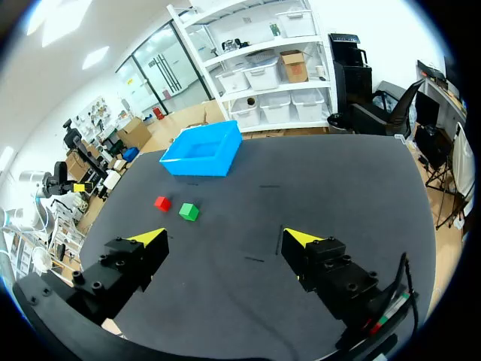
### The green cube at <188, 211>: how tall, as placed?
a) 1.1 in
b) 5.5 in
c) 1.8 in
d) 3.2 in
a)

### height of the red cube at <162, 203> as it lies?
1.1 in

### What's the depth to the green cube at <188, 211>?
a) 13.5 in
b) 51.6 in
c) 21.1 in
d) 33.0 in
a)

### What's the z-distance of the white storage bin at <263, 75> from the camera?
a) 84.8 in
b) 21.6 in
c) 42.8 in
c)

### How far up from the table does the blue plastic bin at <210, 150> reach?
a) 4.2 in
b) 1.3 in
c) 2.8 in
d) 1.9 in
c)

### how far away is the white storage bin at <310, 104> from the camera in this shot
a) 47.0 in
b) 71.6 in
a)

